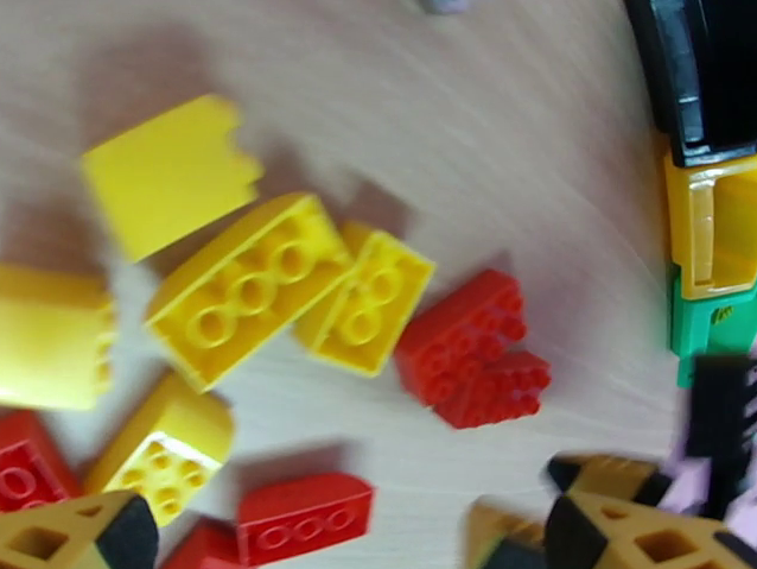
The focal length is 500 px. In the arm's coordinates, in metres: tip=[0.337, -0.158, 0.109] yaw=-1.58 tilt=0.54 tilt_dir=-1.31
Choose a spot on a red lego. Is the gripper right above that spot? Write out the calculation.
Red lego: pixel (305, 514)
Going straight down, the gripper lands at: (227, 361)
Gap right in the picture: about 0.026 m
Gap up in the picture: about -0.086 m
Picture right, in the arm's axes = (cos(yaw), sin(yaw)) = (cos(-1.58), sin(-1.58)) = (-0.009, -1.000)
Picture up, in the arm's axes = (-sin(yaw), cos(yaw)) = (1.000, -0.009)
Move = gap right * picture right + gap up * picture up = 0.026 * (-0.009, -1.000) + (-0.086) * (1.000, -0.009) = (-0.086, -0.025) m
Target = tip + move = (0.337, -0.158) + (-0.086, -0.025) = (0.251, -0.183) m
Length of the move = sqrt((-0.086)^2 + (-0.025)^2) = 0.090 m
Lined up (within 0.02 m)? 0.090 >= 0.02, so no
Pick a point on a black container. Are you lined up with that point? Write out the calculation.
Black container: pixel (704, 20)
Going straight down, the gripper lands at: (227, 361)
Gap right in the picture: about 0.397 m
Gap up in the picture: about 0.190 m
Picture right, in the arm's axes = (cos(yaw), sin(yaw)) = (cos(-1.58), sin(-1.58)) = (-0.009, -1.000)
Picture up, in the arm's axes = (-sin(yaw), cos(yaw)) = (1.000, -0.009)
Move = gap right * picture right + gap up * picture up = 0.397 * (-0.009, -1.000) + 0.190 * (1.000, -0.009) = (0.186, -0.399) m
Target = tip + move = (0.337, -0.158) + (0.186, -0.399) = (0.523, -0.557) m
Length of the move = sqrt(0.186^2 + (-0.399)^2) = 0.440 m
Lined up (within 0.02 m)? 0.440 >= 0.02, so no
